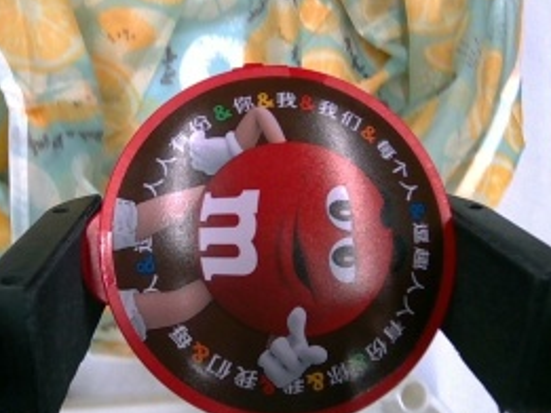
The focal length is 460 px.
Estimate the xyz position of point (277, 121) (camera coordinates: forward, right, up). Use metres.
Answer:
(0.082, 0.000, 0.015)

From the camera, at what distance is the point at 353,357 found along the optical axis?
8.4cm

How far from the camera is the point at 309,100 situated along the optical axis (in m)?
0.083

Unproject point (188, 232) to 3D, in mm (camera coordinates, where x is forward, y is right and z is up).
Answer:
(80, -15, -5)

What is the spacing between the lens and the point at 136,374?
217 millimetres

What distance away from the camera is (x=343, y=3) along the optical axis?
25.2cm

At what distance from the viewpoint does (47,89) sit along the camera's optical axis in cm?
17.2

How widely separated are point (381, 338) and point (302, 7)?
0.700ft

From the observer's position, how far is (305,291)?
0.083m

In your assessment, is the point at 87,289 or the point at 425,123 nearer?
the point at 87,289

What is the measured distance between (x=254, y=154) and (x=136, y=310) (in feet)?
0.112

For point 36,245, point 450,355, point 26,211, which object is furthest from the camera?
point 450,355

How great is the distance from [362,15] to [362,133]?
0.194 meters

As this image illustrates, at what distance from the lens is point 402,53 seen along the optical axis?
0.253m

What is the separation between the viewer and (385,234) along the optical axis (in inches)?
3.36

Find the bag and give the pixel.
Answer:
(81, 32)

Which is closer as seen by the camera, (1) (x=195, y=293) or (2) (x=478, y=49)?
(1) (x=195, y=293)

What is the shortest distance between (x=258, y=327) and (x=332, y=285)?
0.015m
